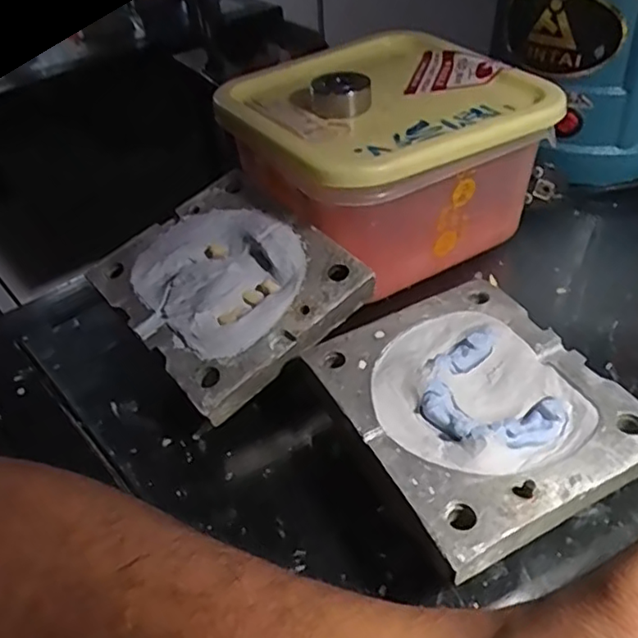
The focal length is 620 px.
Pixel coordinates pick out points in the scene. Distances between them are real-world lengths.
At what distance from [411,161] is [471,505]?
6.67 inches

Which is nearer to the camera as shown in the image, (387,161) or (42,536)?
(42,536)

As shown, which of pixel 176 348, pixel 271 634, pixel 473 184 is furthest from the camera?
pixel 473 184

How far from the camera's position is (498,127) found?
0.333 meters

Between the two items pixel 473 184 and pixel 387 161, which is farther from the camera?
pixel 473 184

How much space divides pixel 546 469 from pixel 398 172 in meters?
0.157

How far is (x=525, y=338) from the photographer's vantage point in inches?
11.89

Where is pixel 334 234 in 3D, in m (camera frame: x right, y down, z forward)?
(0.009, -0.047, 0.345)

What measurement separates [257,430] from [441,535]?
5.36 inches

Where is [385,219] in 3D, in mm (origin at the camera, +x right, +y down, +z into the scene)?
(36, -54, 339)

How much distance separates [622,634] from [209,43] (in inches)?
25.59

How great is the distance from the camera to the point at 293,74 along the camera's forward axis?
41.2cm

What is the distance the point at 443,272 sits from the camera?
39.9 centimetres

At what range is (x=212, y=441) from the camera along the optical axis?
0.323 meters

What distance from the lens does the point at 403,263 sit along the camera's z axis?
37.6 centimetres

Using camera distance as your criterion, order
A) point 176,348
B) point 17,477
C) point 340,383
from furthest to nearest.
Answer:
point 176,348 > point 340,383 > point 17,477

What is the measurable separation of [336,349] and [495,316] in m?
0.083

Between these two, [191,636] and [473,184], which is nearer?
[191,636]

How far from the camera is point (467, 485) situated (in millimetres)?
243

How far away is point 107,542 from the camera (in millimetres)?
207

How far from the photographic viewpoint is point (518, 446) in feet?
0.841

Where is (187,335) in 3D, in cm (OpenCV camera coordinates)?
(-6.7, 0.9, 31.7)

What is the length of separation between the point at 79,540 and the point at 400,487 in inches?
4.70
